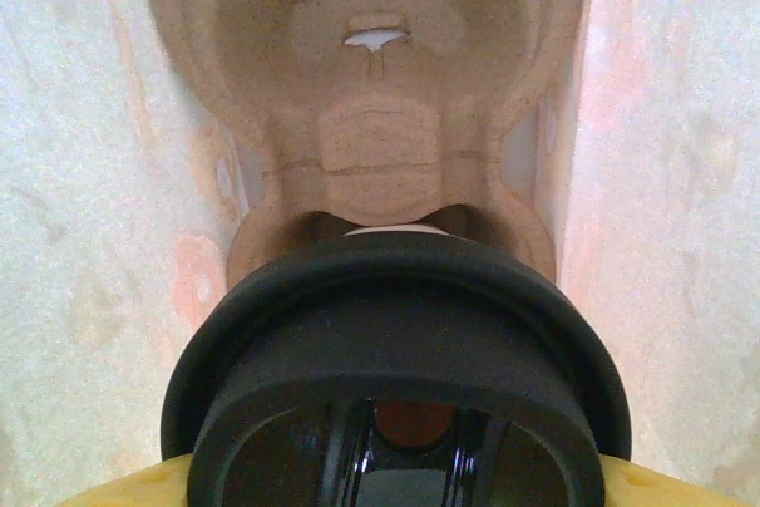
I'd like to know the vertical offset, gripper frame, from my fingers' line to the takeout coffee at 395,427. Tell me briefly.
=> 2.1 centimeters up.
How much do the fingers need to go left or right to get in line with the takeout coffee at 395,427? Tell me briefly.
=> Close to 0.2 centimeters to the left.
